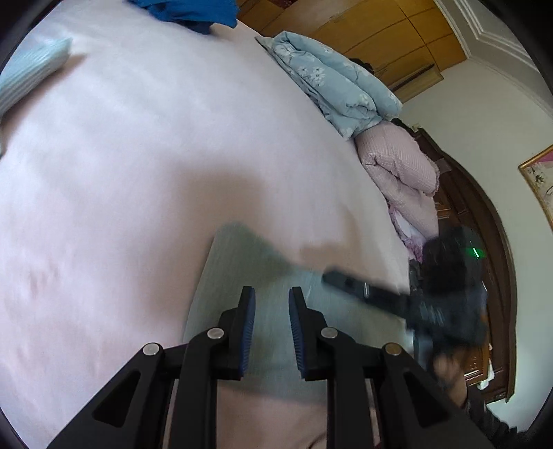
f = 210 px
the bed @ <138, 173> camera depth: 6 inches
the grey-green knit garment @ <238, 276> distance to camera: 7 inches
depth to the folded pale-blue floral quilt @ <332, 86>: 23 inches
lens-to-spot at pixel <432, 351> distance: 5 inches
